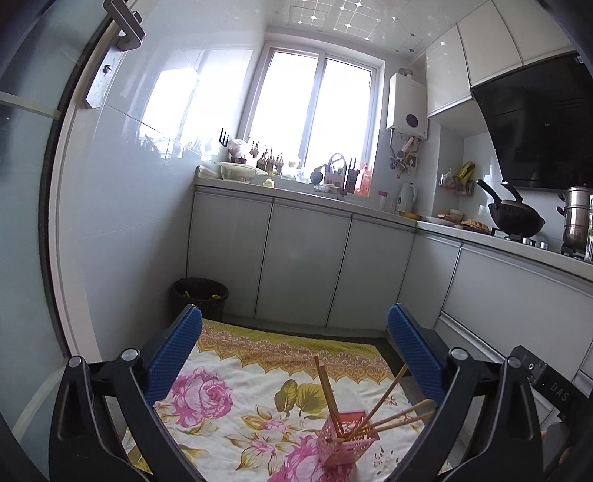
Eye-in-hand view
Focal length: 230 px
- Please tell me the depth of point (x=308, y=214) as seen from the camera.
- 43.8 in.
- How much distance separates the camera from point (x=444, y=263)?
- 35.5 in.
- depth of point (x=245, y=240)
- 43.5 in.
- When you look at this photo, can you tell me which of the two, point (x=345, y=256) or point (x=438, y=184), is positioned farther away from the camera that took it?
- Point (x=438, y=184).
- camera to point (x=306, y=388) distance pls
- 18.7 in.
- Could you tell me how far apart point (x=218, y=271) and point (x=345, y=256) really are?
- 25.9 in.
